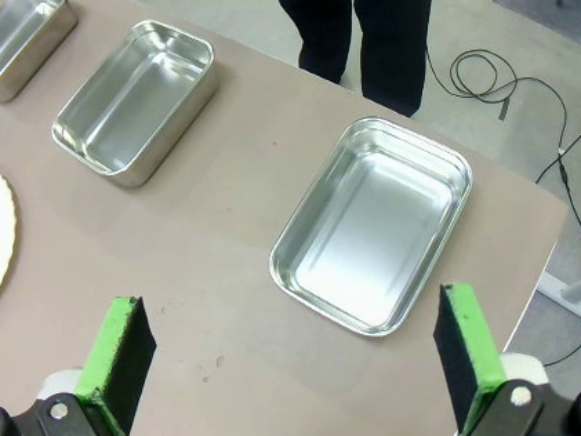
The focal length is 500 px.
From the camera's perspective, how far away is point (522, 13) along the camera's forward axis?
62.18 inches

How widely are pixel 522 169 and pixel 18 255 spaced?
4.397ft

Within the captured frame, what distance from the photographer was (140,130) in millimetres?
553

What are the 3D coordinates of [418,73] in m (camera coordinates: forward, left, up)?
(1.223, -0.334, 0.370)

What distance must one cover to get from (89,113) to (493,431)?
0.562m

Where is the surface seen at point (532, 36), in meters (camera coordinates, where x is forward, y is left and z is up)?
(1.538, -0.859, 0.631)

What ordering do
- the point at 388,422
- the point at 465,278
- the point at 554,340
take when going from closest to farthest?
the point at 388,422 → the point at 465,278 → the point at 554,340

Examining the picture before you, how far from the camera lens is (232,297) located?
0.472m

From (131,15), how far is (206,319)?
1.391ft

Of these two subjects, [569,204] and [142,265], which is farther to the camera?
[569,204]

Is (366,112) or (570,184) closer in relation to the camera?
(366,112)

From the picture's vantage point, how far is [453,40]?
62.09 inches

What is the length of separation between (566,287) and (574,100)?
672mm

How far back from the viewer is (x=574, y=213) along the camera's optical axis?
4.278 ft

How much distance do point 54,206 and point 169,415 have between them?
274 mm

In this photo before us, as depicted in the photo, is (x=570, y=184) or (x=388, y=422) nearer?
(x=388, y=422)

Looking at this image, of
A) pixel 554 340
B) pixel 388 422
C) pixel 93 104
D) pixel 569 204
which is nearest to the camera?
pixel 388 422

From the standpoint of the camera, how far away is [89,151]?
1.806 feet

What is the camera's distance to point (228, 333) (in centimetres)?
46.1

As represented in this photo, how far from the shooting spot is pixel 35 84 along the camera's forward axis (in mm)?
606

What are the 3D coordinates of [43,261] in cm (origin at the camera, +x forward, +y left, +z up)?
(51.4, 27.8, -5.1)

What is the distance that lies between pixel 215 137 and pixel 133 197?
113 mm

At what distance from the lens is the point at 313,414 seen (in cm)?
42.5
